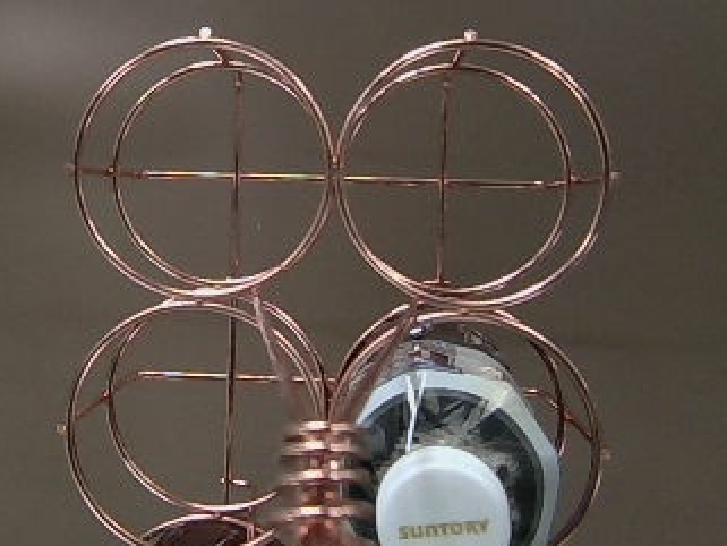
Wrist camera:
(1) Depth of the point at x=531, y=205 from the viewer? A rough figure will do. Tell me briefly.
Solution: Roughly 23 inches from the viewpoint.
(2) Distance of the point at x=103, y=177 from camera < 9 inches? True or false?
Solution: False.
(3) Distance of the point at x=680, y=139 from the lens? A rough figure will do. Tell me briefly.
Solution: I'd say 23 inches.
(4) The point at x=655, y=499 and the point at x=531, y=205: distance? A rough figure will do. Tell me briefly.
Solution: That's roughly 7 inches.
